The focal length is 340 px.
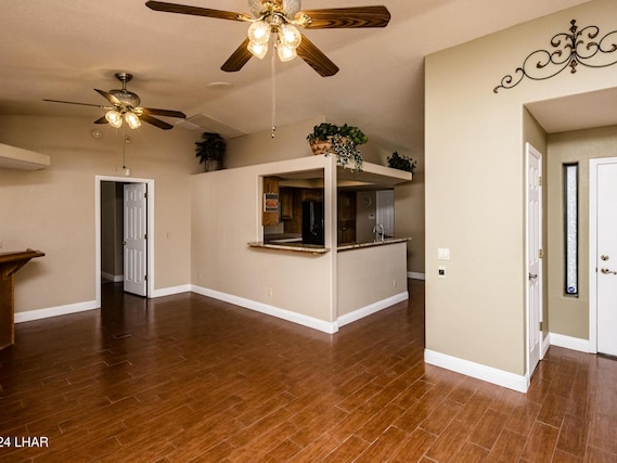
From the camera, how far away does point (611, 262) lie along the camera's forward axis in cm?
331

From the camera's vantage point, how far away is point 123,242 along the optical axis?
279 inches

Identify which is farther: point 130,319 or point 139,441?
point 130,319

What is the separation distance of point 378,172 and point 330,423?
3.38 metres

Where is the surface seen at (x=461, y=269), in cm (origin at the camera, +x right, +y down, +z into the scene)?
(141, 35, 304)

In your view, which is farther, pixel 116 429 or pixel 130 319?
pixel 130 319

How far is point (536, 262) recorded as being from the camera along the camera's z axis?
312cm

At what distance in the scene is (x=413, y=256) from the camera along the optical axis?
783cm

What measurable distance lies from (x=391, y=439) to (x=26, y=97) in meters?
5.20

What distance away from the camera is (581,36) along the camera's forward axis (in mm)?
2373

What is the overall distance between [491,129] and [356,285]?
8.66 feet

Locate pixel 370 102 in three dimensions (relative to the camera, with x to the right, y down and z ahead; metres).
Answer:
(0.84, -1.75, 4.52)

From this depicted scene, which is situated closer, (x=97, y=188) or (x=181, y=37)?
(x=181, y=37)

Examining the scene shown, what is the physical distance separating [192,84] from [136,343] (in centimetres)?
311

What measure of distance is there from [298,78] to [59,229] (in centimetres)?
415

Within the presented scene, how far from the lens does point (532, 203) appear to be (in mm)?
2989

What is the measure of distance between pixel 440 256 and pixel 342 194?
5468 millimetres

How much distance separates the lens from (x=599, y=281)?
3379 millimetres

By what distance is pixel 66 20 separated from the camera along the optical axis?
101 inches

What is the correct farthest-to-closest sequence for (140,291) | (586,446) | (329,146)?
1. (140,291)
2. (329,146)
3. (586,446)

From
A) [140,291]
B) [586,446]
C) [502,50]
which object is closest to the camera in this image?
[586,446]

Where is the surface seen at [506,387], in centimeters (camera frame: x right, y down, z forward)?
(167, 132, 277)

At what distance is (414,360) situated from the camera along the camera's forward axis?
3.38 meters
